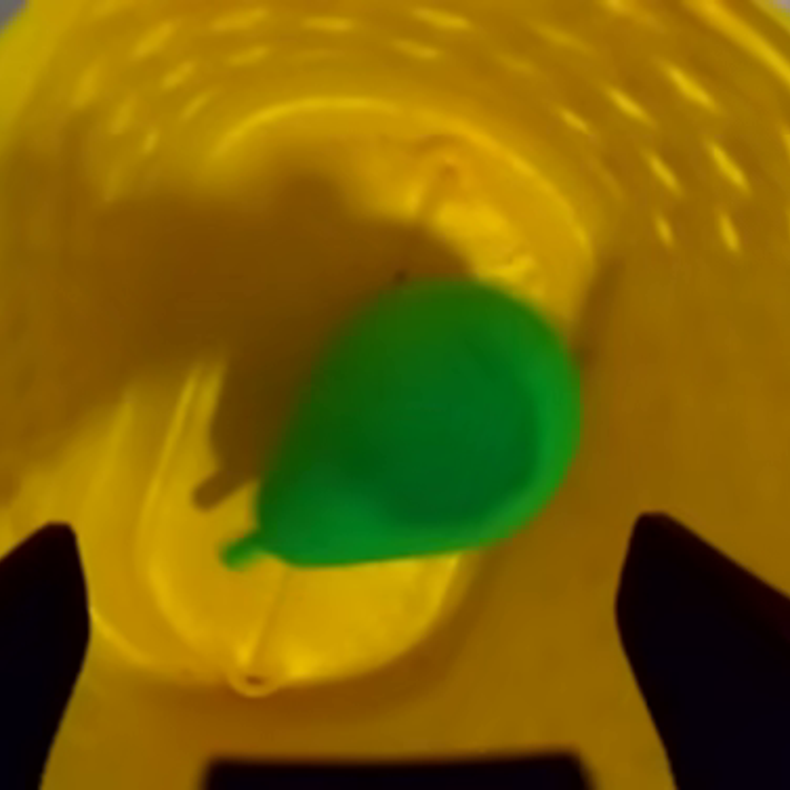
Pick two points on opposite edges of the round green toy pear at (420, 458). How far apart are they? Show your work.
Real span ≈ 7.9 cm
Edges: (371, 560), (503, 292)
Span in pixels = √((503 − 371)² + (560 − 292)²) = 299 px
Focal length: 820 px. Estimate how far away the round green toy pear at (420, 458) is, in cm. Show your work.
Distance from the camera = focal length × real span ÷ span in pixels = 820 × 7.9 ÷ 299 = 21.7 cm
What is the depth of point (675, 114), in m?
0.16
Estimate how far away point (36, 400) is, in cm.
18.1
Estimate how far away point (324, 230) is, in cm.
21.6
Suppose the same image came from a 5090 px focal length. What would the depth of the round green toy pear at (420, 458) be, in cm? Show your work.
Distance from the camera = focal length × real span ÷ span in pixels = 5090 × 7.9 ÷ 299 = 134.5 cm
